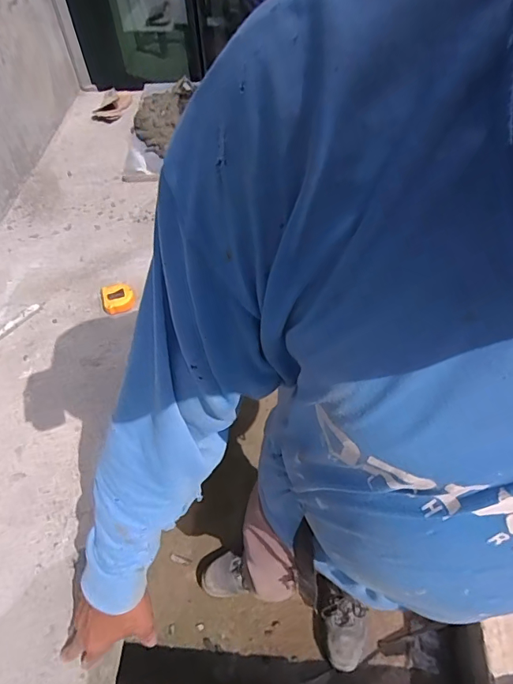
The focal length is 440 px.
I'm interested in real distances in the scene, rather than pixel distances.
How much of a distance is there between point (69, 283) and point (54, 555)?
0.533m

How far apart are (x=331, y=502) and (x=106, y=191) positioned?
1.029m

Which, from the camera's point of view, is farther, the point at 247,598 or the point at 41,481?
the point at 247,598

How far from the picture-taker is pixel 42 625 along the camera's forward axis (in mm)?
571

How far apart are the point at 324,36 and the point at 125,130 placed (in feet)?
4.284

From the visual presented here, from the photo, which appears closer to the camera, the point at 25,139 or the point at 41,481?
the point at 41,481

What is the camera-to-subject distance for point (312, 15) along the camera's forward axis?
15.8 cm

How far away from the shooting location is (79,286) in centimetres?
92.2

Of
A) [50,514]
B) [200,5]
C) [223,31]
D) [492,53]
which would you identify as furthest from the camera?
[223,31]

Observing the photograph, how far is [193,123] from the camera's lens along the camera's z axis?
0.626 ft

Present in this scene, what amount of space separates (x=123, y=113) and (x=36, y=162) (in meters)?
0.315

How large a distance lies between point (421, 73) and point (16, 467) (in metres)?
0.756

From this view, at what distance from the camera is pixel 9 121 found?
43.09 inches

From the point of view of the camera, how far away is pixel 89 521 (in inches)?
25.22

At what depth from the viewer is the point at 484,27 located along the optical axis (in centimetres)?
14.3

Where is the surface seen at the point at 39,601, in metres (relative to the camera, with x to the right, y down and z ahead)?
(-0.289, 0.346, 0.586)

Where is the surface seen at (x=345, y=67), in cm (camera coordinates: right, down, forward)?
(3.1, -9.6, 15.4)

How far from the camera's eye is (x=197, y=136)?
7.49 inches

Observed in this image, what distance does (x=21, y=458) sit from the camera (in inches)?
27.70

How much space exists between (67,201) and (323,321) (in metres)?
1.091

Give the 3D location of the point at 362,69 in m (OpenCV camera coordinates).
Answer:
(0.037, -0.095, 0.154)

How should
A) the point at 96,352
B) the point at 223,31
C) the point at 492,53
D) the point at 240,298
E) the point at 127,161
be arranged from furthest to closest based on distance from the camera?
the point at 223,31 > the point at 127,161 > the point at 96,352 > the point at 240,298 > the point at 492,53
